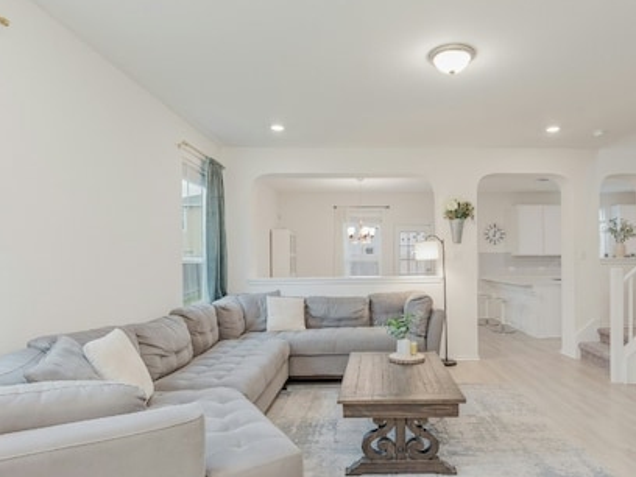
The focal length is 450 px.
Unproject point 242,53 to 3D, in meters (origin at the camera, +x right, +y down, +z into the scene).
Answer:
(-0.47, -1.22, 3.11)

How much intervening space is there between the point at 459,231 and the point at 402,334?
2.23m

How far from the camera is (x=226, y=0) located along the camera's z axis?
247 centimetres

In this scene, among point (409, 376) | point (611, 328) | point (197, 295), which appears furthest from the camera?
point (197, 295)

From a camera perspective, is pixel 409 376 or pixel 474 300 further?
pixel 474 300

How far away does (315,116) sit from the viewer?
4.40 m

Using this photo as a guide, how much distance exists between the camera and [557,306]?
650cm

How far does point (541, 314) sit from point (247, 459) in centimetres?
598

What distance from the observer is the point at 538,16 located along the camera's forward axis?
2365 mm

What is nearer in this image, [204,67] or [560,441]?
[560,441]

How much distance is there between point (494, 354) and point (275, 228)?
15.4ft

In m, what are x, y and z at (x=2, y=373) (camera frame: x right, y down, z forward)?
(-1.28, 0.56, 2.11)

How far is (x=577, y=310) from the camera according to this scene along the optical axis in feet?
17.1

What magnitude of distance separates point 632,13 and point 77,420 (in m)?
3.18

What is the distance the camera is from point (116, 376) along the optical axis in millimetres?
2491

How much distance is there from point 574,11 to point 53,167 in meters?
3.02

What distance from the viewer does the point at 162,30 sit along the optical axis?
2856mm

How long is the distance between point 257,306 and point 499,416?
278 centimetres

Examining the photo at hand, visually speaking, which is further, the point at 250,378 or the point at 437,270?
the point at 437,270

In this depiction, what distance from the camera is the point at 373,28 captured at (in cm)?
264

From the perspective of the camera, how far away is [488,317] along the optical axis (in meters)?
8.12

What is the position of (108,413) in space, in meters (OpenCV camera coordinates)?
(-0.72, 0.62, 1.75)

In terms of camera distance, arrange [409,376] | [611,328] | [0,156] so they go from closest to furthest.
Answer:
[0,156] < [409,376] < [611,328]
